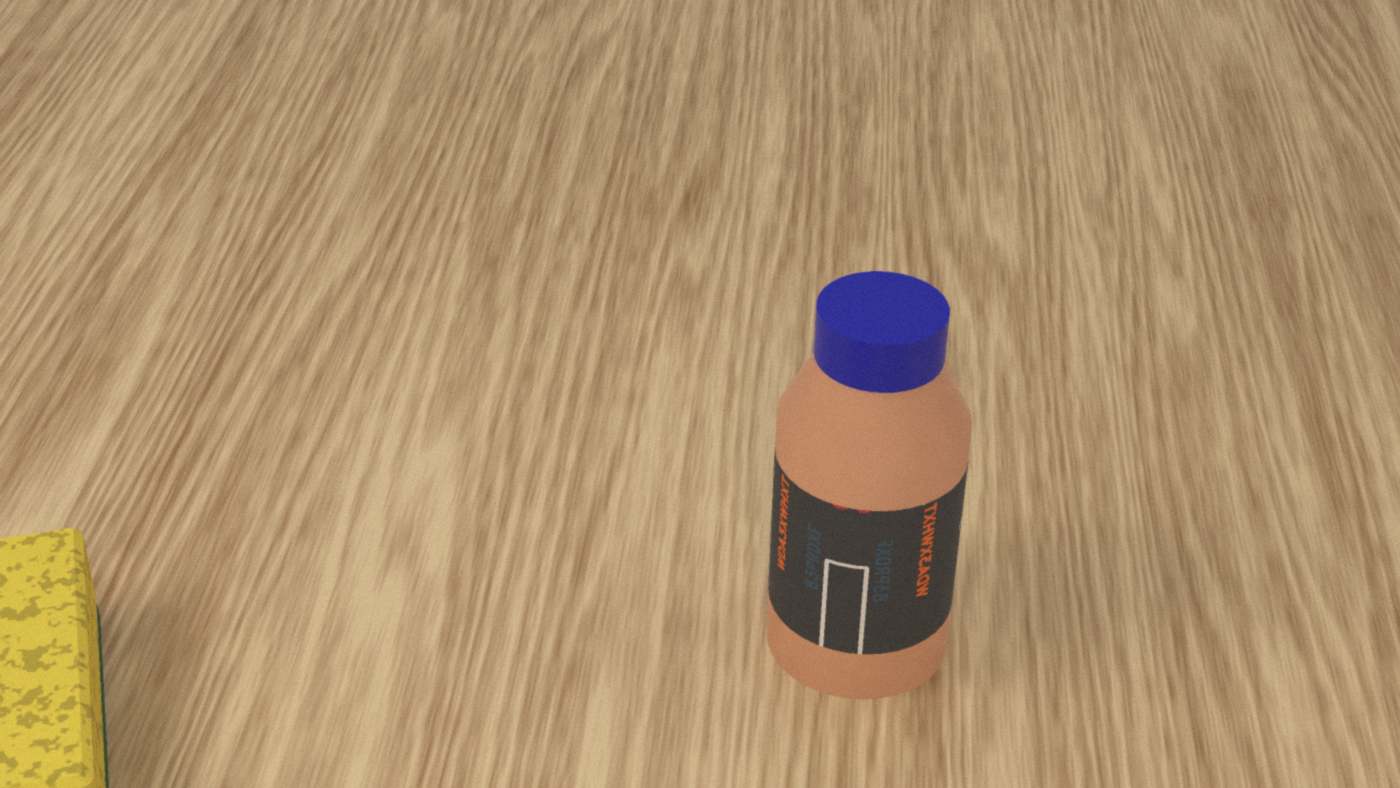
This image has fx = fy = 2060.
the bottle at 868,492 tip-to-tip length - 106 mm
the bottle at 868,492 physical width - 44 mm
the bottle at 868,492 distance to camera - 464 mm
